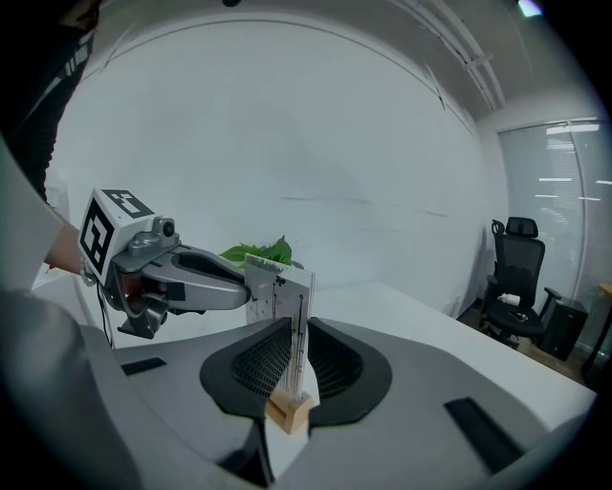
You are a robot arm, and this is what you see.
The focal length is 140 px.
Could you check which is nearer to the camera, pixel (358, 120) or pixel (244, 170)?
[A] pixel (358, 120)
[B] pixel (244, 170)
[B]
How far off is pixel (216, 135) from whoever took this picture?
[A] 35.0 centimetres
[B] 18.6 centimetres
[A]
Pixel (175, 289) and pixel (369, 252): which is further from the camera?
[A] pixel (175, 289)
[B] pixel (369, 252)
[B]
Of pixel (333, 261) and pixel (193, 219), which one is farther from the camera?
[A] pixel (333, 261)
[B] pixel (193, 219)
[A]
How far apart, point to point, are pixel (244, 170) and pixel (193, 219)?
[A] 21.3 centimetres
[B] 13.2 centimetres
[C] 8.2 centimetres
[A]
